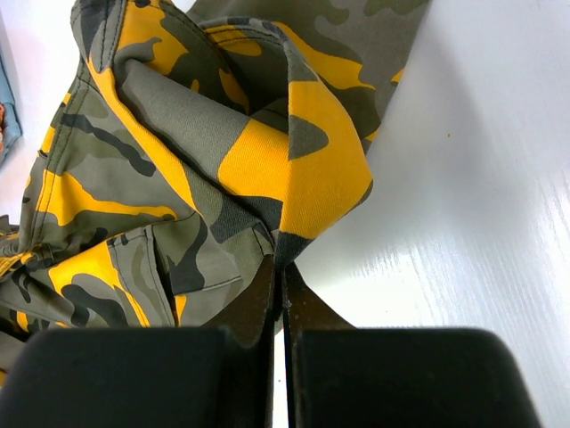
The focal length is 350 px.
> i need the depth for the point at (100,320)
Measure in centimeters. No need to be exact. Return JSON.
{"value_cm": 35}
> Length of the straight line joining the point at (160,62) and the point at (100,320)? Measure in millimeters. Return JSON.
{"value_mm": 282}
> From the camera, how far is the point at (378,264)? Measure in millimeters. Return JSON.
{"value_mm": 222}
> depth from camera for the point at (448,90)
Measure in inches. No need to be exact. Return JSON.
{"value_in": 7}
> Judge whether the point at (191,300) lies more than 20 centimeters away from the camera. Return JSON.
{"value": true}
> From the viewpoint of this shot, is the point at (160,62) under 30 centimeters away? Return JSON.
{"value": true}
